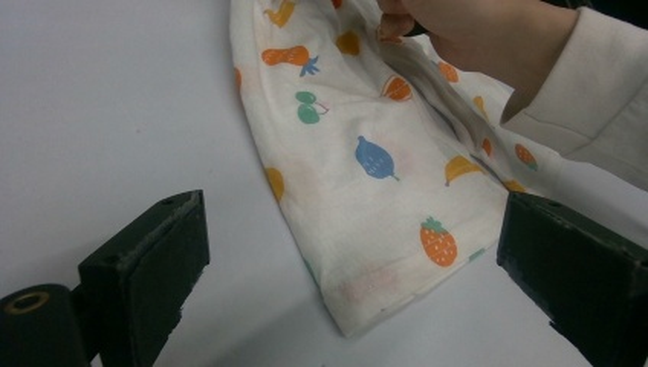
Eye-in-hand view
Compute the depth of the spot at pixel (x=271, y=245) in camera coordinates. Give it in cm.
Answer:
14.2 centimeters
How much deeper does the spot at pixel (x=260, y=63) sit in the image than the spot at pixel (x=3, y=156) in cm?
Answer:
9.0 centimeters
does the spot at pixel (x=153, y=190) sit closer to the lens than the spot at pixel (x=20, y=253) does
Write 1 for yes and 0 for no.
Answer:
0
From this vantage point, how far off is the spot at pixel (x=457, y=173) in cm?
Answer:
22.5 centimeters
